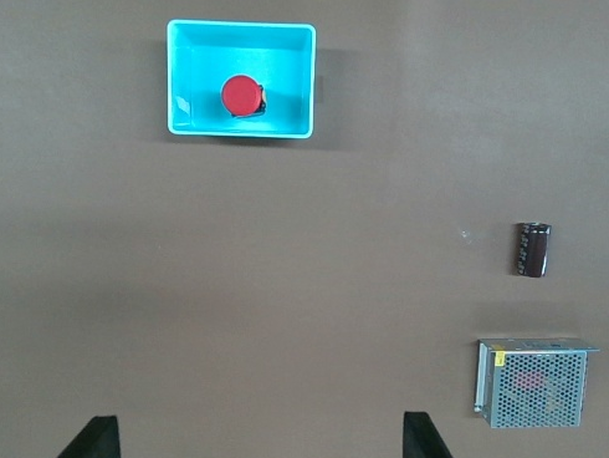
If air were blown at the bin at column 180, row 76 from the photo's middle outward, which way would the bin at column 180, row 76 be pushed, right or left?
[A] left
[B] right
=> A
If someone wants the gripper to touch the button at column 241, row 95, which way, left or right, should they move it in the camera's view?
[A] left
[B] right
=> A
